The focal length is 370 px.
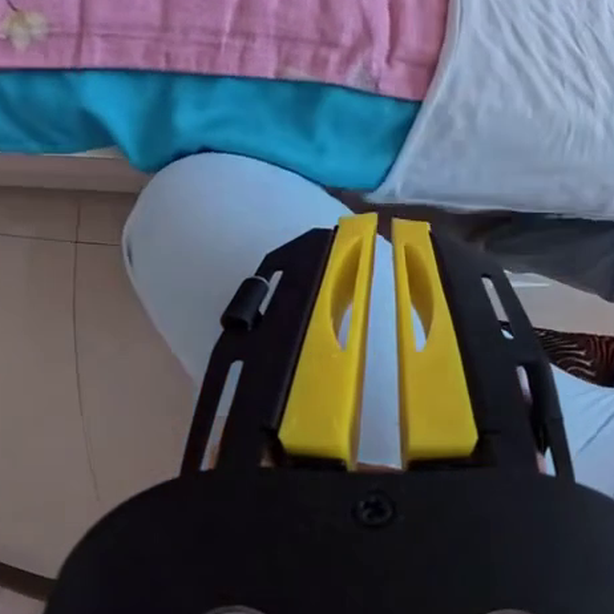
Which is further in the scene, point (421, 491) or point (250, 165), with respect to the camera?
point (250, 165)

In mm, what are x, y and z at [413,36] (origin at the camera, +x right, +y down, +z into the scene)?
(70, -191, 210)

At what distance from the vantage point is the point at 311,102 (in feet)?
0.747

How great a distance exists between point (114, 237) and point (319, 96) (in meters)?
0.624

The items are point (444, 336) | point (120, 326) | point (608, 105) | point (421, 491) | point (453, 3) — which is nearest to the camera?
point (421, 491)

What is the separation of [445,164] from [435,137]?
0.094 feet

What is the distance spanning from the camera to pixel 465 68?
0.721ft

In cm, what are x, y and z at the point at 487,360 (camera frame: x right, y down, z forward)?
(3.7, 1.3, 7.3)

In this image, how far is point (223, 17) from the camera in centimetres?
18.9

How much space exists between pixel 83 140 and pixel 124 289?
0.542 m

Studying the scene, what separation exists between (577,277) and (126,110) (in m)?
0.687

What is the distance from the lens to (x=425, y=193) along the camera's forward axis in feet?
0.983

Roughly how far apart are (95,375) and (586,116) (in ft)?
3.005

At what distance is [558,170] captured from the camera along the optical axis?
11.20 inches

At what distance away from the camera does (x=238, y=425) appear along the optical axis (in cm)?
7.2

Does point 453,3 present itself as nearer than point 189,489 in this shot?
No

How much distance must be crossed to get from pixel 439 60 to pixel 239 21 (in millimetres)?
146

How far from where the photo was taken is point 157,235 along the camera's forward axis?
219 millimetres

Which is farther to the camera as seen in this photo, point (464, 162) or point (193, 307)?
point (464, 162)

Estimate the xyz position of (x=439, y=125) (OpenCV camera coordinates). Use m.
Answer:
(0.097, -0.134, 0.244)

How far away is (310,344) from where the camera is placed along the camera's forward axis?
0.083 m

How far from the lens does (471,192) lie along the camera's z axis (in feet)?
0.986

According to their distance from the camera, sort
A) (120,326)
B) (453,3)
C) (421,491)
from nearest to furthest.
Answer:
(421,491), (453,3), (120,326)
